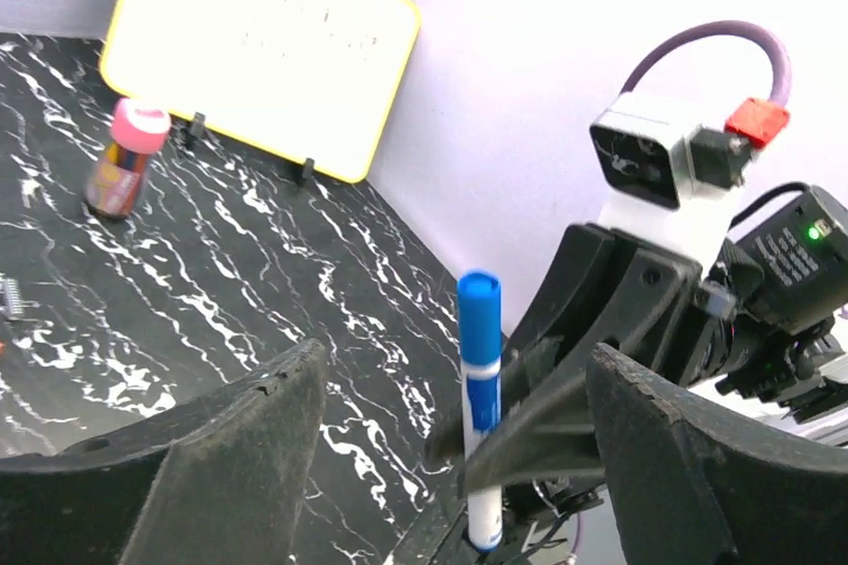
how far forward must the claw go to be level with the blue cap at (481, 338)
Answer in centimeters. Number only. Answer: 1.7
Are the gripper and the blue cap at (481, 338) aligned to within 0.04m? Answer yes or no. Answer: yes
